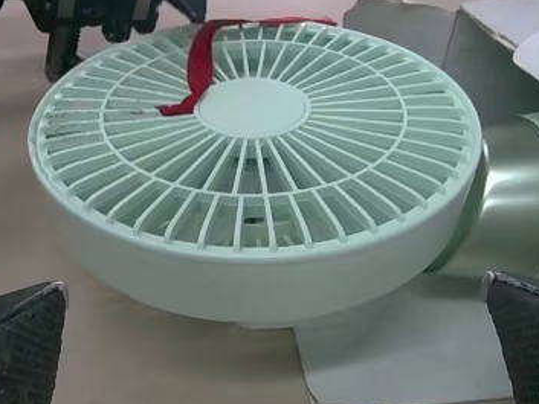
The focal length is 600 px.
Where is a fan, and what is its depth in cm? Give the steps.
Location: (286, 202)
Edge pixels: (37, 173), (474, 173)
Size in pixels = 474 - 37 = 437 px
Real size ≈ 12.1 cm
Depth = focal length * real size / size in pixels = 600 * 12.1 / 437 = 16.6 cm
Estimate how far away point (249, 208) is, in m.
0.15
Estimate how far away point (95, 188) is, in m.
0.17
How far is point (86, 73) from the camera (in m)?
0.21
